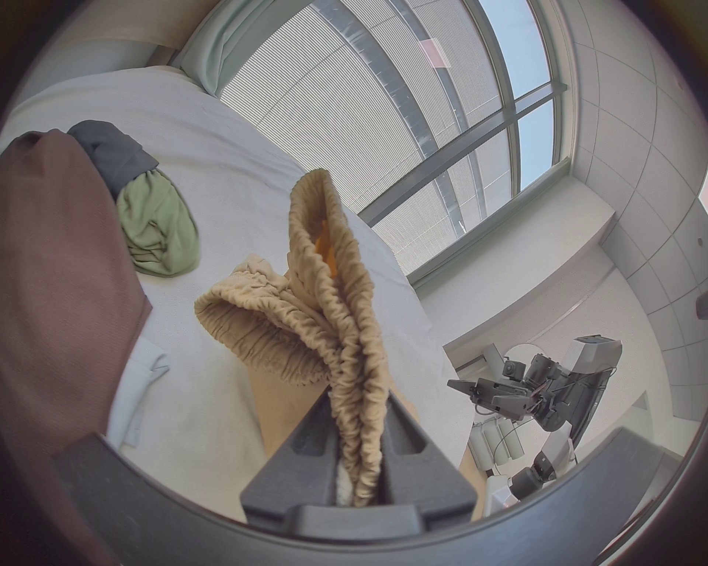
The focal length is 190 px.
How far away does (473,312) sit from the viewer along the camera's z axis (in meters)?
1.799

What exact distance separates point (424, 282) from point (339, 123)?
1774 millimetres

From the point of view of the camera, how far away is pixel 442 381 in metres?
0.688

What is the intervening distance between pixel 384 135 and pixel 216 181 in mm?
1210

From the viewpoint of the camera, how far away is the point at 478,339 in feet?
7.072

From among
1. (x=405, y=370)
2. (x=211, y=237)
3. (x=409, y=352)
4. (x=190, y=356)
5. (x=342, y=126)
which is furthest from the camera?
(x=342, y=126)

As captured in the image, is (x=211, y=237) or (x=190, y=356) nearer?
(x=190, y=356)

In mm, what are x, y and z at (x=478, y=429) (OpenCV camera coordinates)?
(1466, 1713, 1640)

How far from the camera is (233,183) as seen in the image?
1.098 ft

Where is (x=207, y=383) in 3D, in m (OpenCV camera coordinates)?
(-0.139, 0.095, 0.140)

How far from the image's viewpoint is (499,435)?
141.7 centimetres

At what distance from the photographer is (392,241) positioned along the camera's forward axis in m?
1.776

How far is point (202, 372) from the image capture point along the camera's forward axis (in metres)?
0.143

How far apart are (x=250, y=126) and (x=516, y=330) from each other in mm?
3128

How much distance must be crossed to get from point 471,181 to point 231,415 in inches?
82.19

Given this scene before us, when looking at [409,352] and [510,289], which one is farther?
[510,289]

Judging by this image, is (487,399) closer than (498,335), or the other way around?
(487,399)

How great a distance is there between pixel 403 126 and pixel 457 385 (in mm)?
1472

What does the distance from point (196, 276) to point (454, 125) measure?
180.5 cm

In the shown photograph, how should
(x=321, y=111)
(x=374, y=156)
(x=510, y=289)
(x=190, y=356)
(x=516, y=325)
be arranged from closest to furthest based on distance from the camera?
(x=190, y=356) < (x=321, y=111) < (x=374, y=156) < (x=510, y=289) < (x=516, y=325)

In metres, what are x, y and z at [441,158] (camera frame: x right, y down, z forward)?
(0.671, -0.963, 1.228)

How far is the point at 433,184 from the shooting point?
1.396m

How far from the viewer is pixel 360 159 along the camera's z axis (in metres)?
1.173
